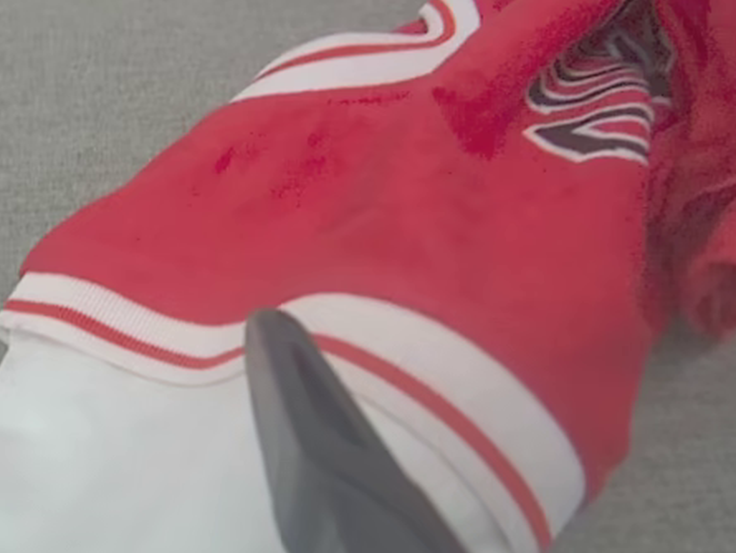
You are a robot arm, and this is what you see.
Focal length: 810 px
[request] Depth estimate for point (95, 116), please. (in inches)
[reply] I'd say 9.7 inches.
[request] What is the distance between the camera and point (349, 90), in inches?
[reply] 8.5 inches or so.
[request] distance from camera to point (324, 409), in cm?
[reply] The depth is 8.8 centimetres.
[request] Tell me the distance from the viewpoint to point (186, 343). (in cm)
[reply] Roughly 17.8 centimetres.
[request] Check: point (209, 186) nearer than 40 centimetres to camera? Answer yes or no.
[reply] yes
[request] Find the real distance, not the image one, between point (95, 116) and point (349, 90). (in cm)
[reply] Best guess: 8.6 centimetres.
